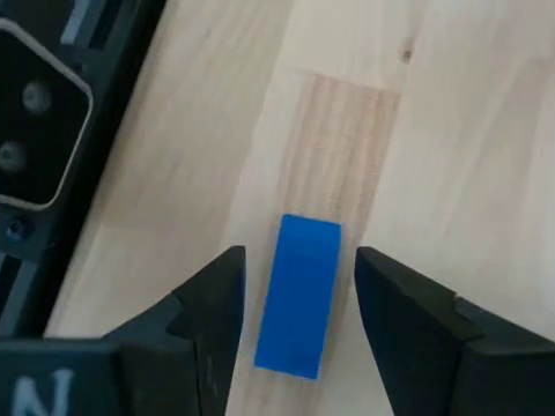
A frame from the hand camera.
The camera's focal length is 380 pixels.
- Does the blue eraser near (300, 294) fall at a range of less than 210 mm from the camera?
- yep
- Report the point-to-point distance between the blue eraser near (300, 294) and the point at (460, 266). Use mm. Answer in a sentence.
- They're about 54 mm apart.
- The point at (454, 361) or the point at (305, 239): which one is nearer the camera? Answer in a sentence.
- That would be the point at (454, 361).
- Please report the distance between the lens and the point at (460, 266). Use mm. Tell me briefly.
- 123 mm from the camera.
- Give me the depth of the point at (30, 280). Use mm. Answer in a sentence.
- I'd say 121 mm.
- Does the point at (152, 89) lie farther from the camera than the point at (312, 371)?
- yep
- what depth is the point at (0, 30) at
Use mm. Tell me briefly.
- 88 mm or so.
